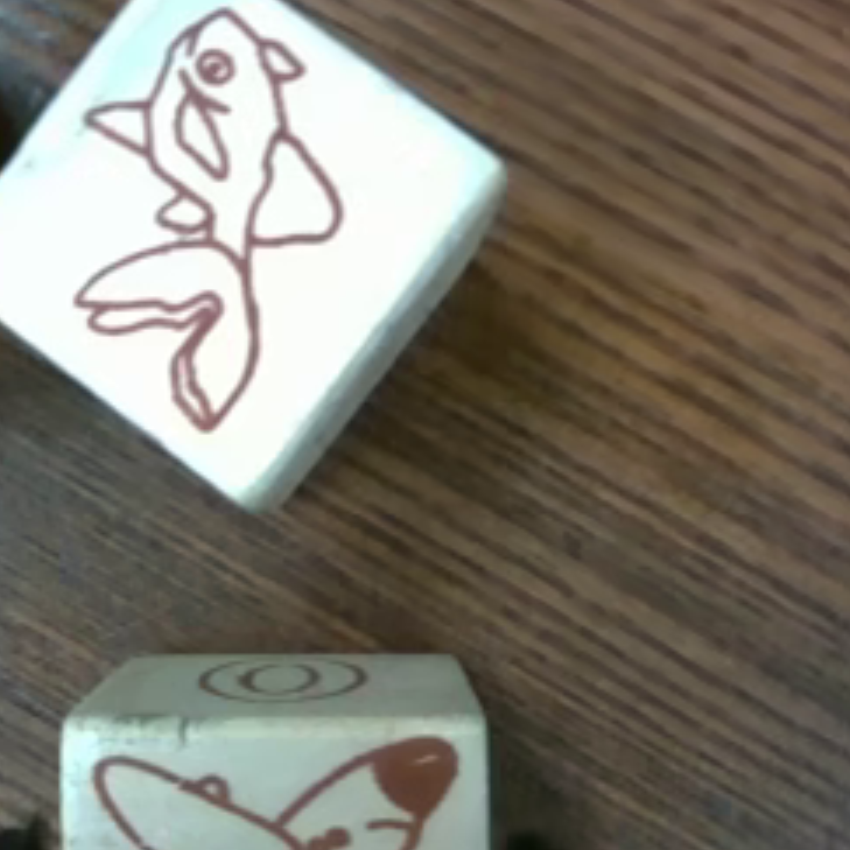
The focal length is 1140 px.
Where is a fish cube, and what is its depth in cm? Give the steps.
Position in the image: (225, 229)
Edge pixels: (102, 393), (356, 54)
Size in the image = sqrt((356 - 102)^2 + (393 - 54)^2) = 424 px
Physical size ≈ 3.0 cm
Distance = focal length * physical size / size in the image = 1140 * 3.0 / 424 = 8.1 cm
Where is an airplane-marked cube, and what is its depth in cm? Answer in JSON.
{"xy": [271, 788], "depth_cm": 7.8}
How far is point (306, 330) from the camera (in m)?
0.079
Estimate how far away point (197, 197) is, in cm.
8.0
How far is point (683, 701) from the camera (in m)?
0.107
